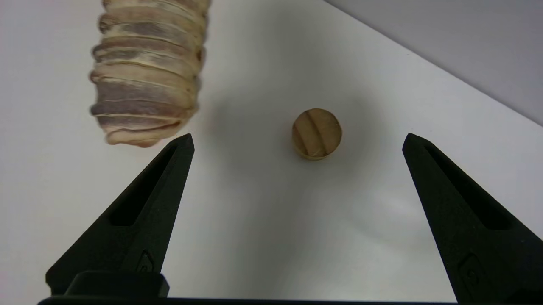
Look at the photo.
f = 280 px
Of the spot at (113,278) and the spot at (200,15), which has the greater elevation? spot at (113,278)
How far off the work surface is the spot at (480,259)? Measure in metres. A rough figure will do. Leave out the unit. 0.12
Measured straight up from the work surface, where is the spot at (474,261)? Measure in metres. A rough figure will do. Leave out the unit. 0.12
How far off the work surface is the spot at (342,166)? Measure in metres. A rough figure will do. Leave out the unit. 0.00
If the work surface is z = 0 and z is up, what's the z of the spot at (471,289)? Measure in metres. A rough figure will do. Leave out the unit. 0.12
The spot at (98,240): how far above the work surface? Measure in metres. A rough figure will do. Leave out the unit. 0.13
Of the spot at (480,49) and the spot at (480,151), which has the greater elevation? spot at (480,49)
